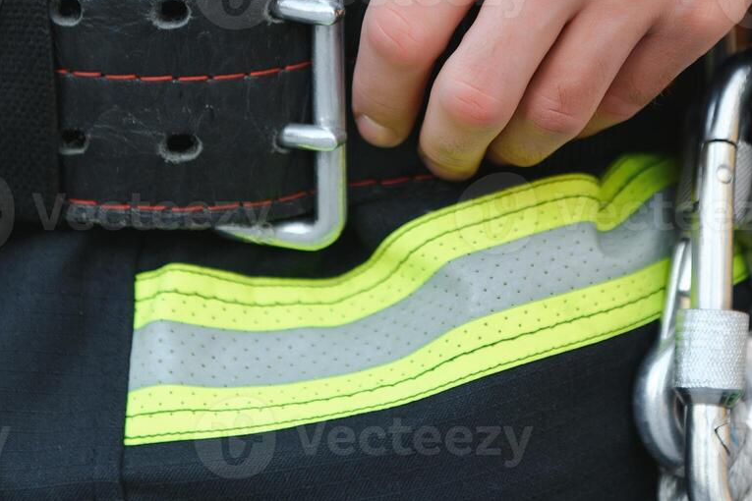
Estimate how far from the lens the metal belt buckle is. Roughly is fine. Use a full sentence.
Relative to the camera, the metal belt buckle sits at a depth of 59 cm.
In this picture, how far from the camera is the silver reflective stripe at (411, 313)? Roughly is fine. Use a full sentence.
From the lens, the silver reflective stripe at (411, 313) is about 60 cm away.
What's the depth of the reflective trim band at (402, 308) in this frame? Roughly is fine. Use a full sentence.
In camera coordinates, the reflective trim band at (402, 308) has a depth of 61 cm.
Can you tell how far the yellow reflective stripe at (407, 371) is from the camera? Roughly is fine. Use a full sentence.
The z-distance from the camera to the yellow reflective stripe at (407, 371) is 60 cm.
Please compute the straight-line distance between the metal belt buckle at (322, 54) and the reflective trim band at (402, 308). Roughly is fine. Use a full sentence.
The Euclidean distance from the metal belt buckle at (322, 54) to the reflective trim band at (402, 308) measures 8 cm.
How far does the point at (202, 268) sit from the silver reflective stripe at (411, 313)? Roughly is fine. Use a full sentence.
The segment joining the silver reflective stripe at (411, 313) and the point at (202, 268) has a length of 6 cm.
